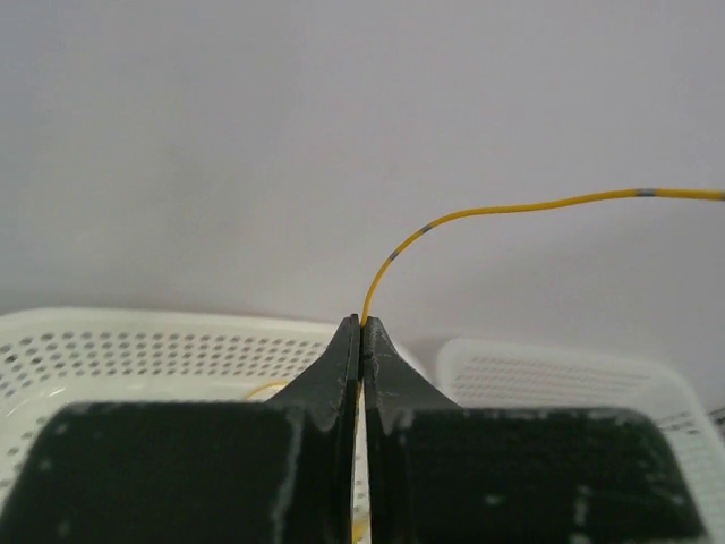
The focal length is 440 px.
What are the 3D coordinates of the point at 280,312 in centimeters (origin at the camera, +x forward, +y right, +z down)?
(36.2, -7.0, 3.0)

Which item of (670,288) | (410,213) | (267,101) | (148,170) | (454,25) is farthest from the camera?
(670,288)

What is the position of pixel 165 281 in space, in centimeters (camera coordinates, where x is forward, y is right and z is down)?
(31.9, -14.5, 0.4)

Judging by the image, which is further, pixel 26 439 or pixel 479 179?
pixel 26 439

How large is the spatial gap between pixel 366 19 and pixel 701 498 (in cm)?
56.6

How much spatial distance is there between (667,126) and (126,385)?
0.41 m

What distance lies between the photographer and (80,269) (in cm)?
30.3

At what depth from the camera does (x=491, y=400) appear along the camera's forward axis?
0.48 metres

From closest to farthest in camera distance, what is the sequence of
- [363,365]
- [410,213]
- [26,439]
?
[363,365], [410,213], [26,439]

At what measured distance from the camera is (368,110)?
216 millimetres

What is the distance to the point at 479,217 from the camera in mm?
283

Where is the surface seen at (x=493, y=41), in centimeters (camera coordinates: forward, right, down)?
(19.2, 5.5, -10.2)

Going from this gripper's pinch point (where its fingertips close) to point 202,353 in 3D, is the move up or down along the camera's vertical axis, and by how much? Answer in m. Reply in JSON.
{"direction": "down", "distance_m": 0.046}

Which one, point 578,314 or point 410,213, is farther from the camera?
point 578,314

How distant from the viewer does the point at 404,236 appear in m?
0.29

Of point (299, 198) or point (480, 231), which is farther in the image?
point (480, 231)

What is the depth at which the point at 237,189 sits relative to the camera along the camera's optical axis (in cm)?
25.3

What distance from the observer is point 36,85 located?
19.6 cm

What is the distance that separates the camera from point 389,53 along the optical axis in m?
0.19

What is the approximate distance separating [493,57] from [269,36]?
0.324ft

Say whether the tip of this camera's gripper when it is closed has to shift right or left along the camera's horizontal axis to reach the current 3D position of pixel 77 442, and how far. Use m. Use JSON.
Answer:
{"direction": "left", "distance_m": 0.020}

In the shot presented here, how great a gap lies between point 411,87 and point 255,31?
0.240 ft

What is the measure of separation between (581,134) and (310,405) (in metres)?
0.22

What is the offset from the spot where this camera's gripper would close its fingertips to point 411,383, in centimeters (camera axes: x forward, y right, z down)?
(-5.9, 1.1, 0.4)

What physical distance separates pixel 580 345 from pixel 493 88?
0.33m

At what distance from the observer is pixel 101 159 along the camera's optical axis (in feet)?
0.75

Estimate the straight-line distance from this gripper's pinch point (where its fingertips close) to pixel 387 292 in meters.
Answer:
0.20
